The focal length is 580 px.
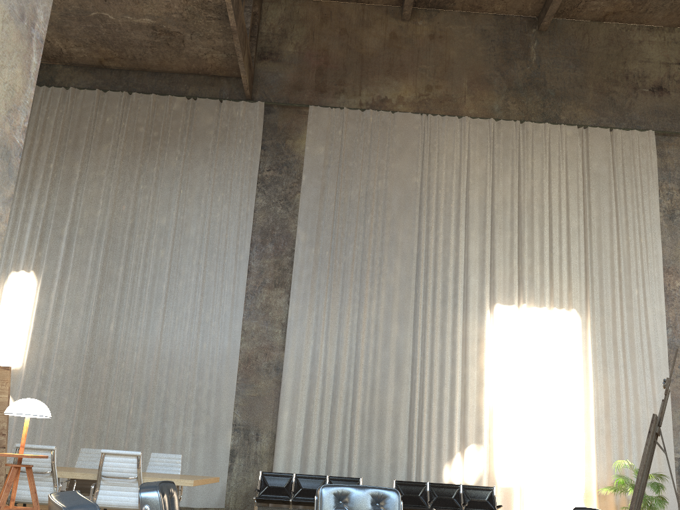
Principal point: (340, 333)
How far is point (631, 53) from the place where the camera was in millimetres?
13545

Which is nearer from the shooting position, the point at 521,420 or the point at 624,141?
the point at 521,420

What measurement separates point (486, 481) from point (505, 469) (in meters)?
0.44

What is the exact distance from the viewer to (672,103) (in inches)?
523

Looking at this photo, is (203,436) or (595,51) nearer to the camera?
(203,436)

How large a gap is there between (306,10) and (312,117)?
2918mm

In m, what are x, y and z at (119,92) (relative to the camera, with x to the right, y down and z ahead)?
(-4.82, -5.28, 12.78)

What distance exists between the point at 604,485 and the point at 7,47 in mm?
11465

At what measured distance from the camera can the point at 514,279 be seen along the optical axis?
475 inches

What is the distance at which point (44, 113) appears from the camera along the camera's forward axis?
12.6 meters

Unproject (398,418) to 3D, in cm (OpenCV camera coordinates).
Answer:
(115, 164, 1138)

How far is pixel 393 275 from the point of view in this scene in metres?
12.0

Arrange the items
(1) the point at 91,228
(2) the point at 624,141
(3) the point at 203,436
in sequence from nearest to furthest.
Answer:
1. (3) the point at 203,436
2. (1) the point at 91,228
3. (2) the point at 624,141

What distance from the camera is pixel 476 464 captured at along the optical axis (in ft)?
36.9

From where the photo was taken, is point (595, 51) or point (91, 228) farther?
point (595, 51)

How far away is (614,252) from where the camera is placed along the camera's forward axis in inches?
482

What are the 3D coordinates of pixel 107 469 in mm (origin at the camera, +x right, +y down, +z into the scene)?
(-2442, 1430, 6141)

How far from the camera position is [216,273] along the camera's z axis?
470 inches

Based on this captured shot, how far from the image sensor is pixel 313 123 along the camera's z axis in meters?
12.7

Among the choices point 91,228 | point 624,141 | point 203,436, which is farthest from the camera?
point 624,141

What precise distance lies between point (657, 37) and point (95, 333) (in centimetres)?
1425

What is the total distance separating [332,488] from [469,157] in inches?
403

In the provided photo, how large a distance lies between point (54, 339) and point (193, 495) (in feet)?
13.8
